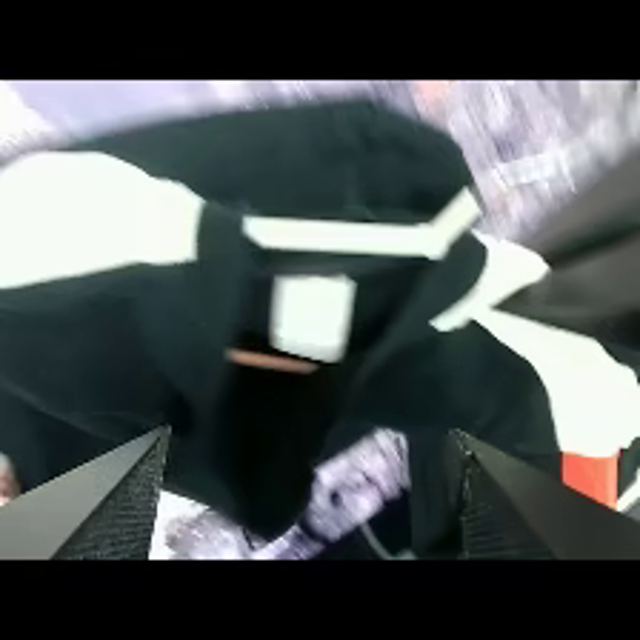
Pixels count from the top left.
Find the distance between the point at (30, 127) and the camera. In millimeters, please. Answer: 404
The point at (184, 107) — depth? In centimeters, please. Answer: 43.6
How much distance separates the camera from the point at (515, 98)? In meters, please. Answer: 0.533
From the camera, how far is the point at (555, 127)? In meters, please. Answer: 0.542
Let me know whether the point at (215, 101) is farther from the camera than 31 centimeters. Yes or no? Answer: Yes
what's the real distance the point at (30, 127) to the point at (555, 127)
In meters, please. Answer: 0.389
